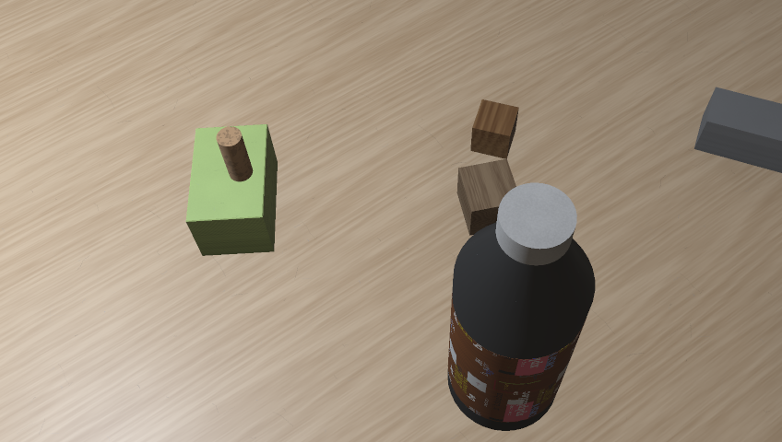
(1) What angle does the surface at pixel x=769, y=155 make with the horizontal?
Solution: 90°
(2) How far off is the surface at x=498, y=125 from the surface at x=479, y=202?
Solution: 6 cm
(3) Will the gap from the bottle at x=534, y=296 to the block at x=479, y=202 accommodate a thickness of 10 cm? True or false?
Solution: false
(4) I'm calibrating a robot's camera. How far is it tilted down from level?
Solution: 58°
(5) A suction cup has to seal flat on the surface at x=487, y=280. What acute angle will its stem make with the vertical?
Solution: 62°
